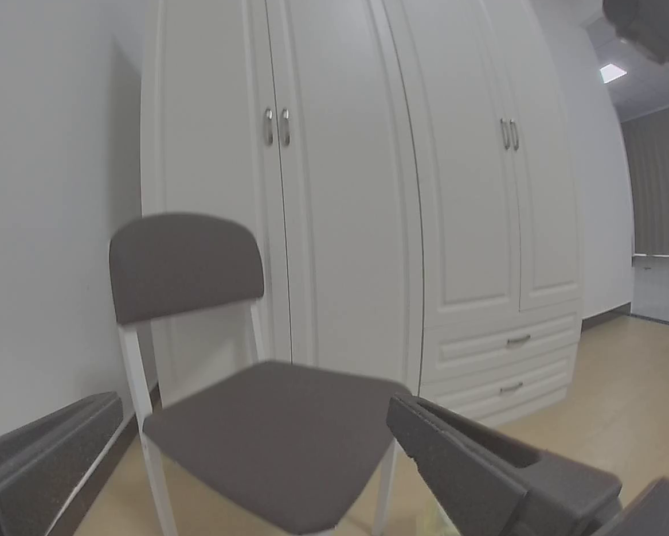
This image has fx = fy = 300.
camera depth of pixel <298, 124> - 77.6 cm
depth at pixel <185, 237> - 53.5 cm
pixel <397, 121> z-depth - 84.5 cm
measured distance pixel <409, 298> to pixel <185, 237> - 64.5 cm
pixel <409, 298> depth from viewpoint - 89.6 cm
